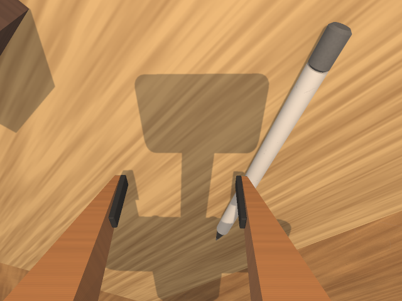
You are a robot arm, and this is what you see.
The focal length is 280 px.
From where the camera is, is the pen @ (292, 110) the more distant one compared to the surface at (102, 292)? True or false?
false
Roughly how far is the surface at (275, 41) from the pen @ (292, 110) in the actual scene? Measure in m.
Close to 0.026 meters.
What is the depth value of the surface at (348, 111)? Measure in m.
Roughly 0.114 meters.
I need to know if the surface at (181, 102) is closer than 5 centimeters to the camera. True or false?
false
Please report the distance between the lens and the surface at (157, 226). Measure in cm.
It's roughly 18.6 centimeters from the lens.
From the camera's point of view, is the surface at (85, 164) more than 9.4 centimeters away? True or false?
true
